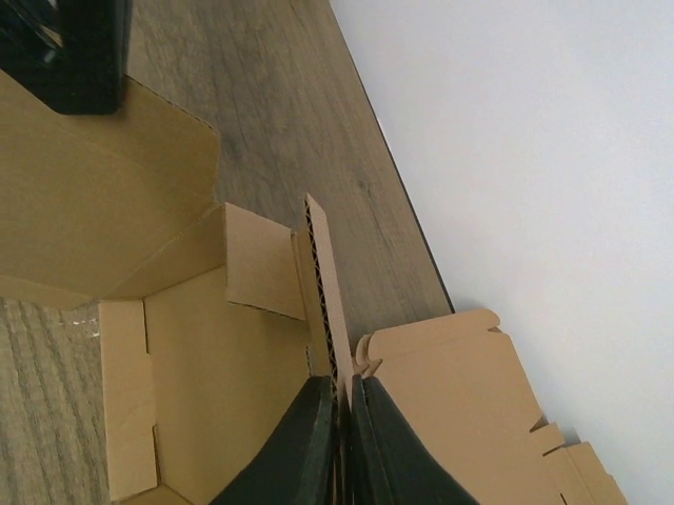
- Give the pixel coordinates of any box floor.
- (216,389)
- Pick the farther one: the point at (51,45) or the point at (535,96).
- the point at (535,96)
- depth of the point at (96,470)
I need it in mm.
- 263 mm
